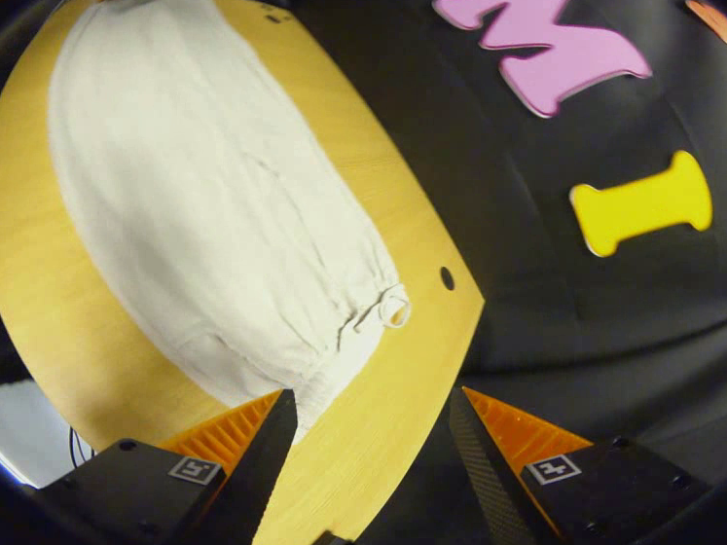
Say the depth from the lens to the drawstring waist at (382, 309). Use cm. I'd say 37.5 centimeters.
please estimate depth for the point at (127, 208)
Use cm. 19.2 centimeters, roughly.
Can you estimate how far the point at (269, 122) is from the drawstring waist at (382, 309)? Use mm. Just about 317 millimeters.
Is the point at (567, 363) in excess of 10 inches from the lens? yes
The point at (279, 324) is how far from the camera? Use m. 0.269 meters or so.
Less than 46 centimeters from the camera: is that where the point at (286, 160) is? yes
